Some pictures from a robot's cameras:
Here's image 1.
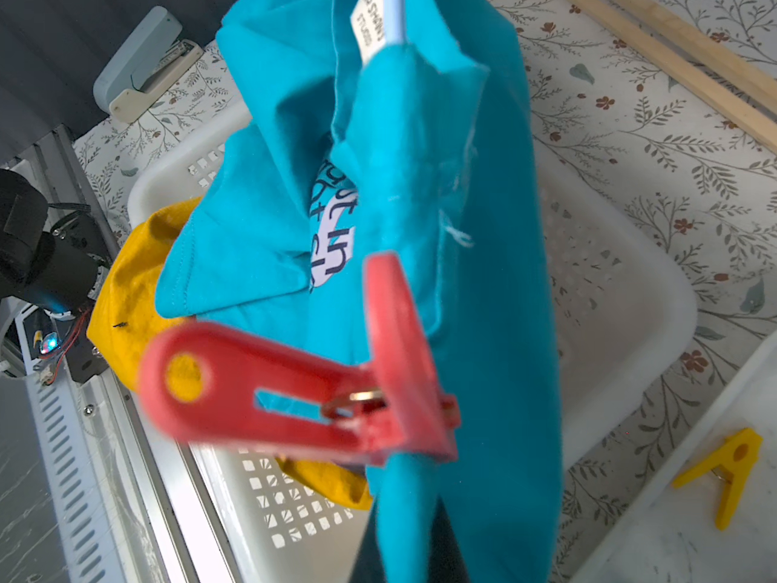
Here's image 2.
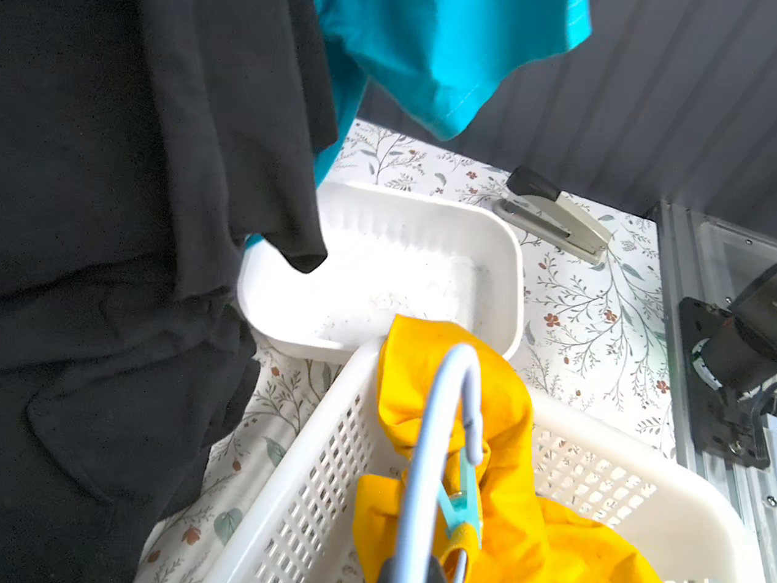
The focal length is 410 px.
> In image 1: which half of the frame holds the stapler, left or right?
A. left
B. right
A
